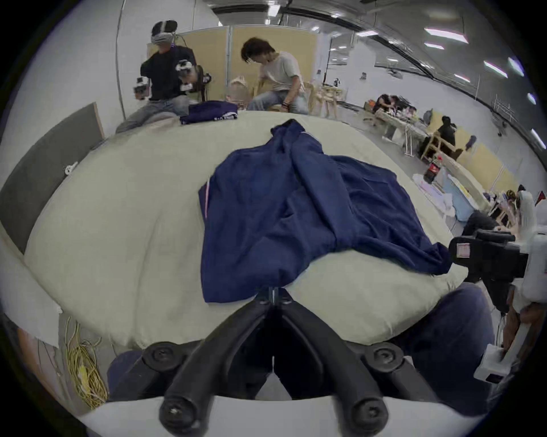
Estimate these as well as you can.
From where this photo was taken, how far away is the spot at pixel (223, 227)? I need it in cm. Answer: I'd estimate 26 centimetres.
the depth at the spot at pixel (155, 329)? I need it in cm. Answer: Estimated at 15 centimetres.
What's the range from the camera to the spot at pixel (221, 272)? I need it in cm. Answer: I'd estimate 21 centimetres.
